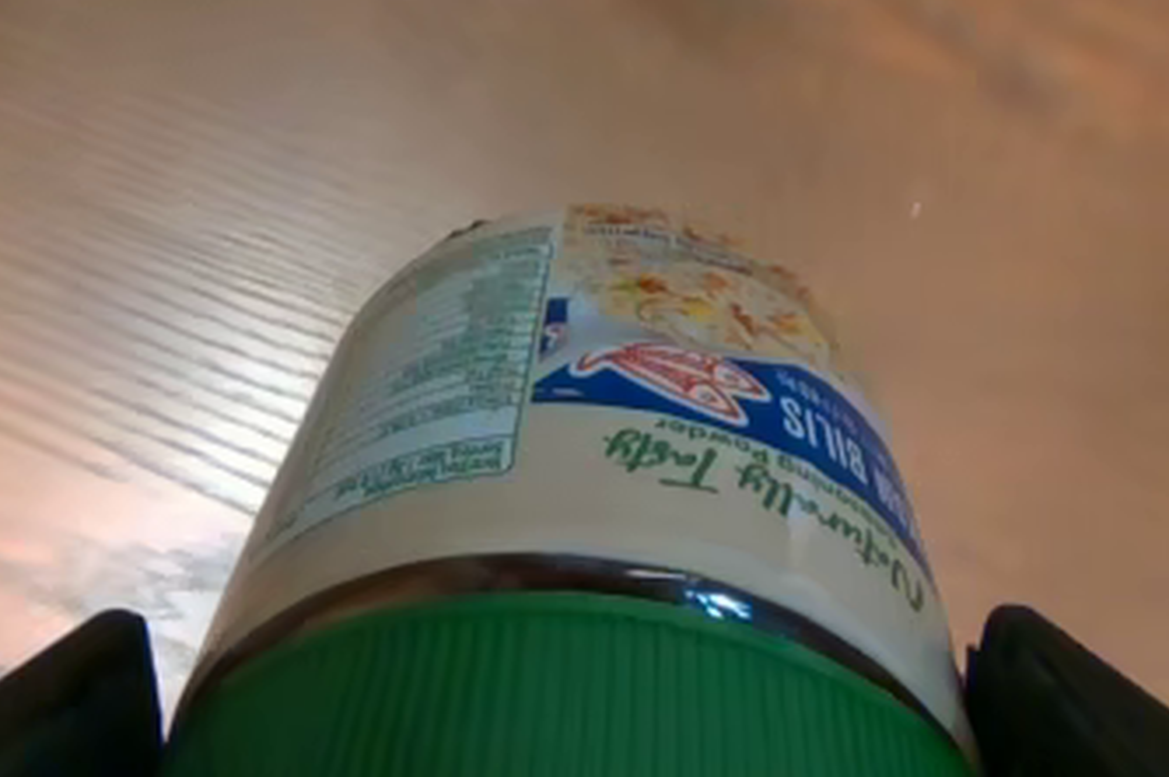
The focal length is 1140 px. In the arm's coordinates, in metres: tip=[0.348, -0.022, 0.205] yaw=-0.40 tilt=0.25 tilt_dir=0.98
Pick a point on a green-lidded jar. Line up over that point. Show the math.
Green-lidded jar: at (572, 680)
Going straight down, the gripper lands at: (495, 225)
Gap right in the picture ≈ 0.002 m
Gap up in the picture ≈ 0.015 m (measured parallel to the ground, though from here the point appears below the landing spot)
Picture right, in the arm's axes = (cos(yaw), sin(yaw)) = (cos(-0.40), sin(-0.40)) = (0.921, -0.389)
Picture up, in the arm's axes = (-sin(yaw), cos(yaw)) = (0.389, 0.921)
Move = gap right · picture right + gap up · picture up = 0.002 · (0.921, -0.389) + 0.015 · (0.389, 0.921) = (0.008, 0.013) m
New position = tip + move = (0.348, -0.022) + (0.008, 0.013) = (0.356, -0.009) m
Length of the move = √(0.008² + 0.013²) = 0.015 m
Lined up before moving (within 0.02 m)? 0.015 < 0.02, so yes
